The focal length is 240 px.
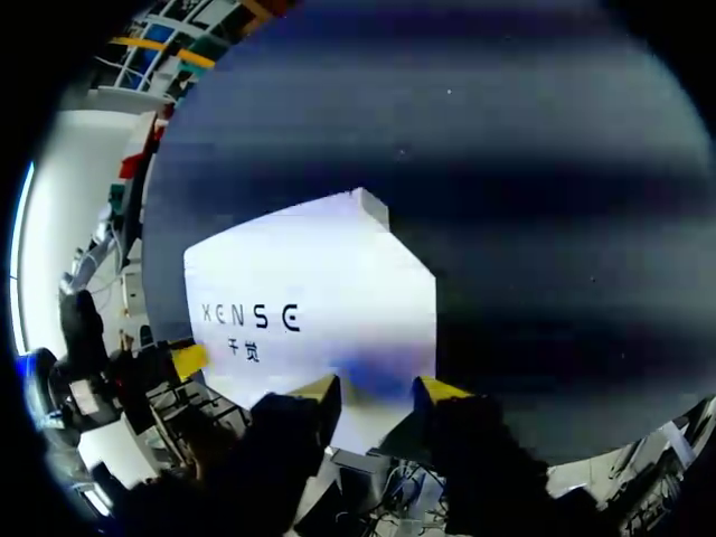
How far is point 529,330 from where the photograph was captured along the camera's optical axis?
0.12 metres

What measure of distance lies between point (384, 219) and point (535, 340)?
0.383 feet

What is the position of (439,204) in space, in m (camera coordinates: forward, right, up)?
(0.129, 0.039, 0.049)

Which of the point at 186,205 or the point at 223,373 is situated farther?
the point at 186,205

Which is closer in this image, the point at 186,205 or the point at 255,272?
the point at 255,272

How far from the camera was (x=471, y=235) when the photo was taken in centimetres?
12.4

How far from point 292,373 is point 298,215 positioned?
0.298 feet

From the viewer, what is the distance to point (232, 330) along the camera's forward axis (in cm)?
14.7

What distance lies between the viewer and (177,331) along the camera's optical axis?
0.30 meters

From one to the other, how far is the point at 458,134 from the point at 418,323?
0.12 metres

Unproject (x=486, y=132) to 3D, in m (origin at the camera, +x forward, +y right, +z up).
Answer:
(0.112, 0.071, 0.097)

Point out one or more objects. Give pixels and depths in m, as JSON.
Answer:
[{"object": "box", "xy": [324, 280], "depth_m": 0.116}]

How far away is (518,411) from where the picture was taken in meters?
0.12

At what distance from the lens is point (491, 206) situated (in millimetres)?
117

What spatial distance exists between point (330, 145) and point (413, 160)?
6.7 centimetres

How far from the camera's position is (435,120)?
0.402ft

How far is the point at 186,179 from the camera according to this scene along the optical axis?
0.26 meters
